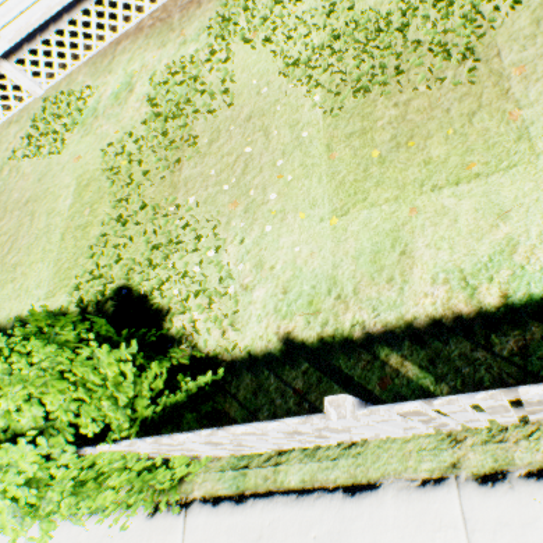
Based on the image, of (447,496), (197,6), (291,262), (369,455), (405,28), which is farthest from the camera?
(197,6)

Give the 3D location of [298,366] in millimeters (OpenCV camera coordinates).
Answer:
(264, 820, 4001)

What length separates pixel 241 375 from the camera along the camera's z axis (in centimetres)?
428

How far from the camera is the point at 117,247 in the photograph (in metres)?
5.87

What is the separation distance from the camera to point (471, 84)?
4.12 m

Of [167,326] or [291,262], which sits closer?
[291,262]

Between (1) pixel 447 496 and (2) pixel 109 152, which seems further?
(2) pixel 109 152

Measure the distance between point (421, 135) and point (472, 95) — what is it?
2.13 feet

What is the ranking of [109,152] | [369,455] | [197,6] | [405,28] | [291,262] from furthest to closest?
[197,6]
[109,152]
[405,28]
[291,262]
[369,455]

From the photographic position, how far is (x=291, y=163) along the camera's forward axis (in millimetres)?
4978

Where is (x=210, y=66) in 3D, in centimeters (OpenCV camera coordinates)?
(-86, -303, 651)

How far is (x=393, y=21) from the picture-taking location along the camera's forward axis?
4983 millimetres

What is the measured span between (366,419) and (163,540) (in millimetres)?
2499

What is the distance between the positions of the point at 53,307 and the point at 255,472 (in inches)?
145

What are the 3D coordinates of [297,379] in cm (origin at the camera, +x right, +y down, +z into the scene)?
(25, 92, 396)

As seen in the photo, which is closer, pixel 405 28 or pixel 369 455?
pixel 369 455

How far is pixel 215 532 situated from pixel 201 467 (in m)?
0.51

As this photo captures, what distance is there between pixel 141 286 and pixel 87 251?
1.27 m

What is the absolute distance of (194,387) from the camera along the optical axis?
3654 mm

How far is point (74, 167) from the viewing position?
726 centimetres

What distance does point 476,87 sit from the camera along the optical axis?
4078mm

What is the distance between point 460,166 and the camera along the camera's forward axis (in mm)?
3866

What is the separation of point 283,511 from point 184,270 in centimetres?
259
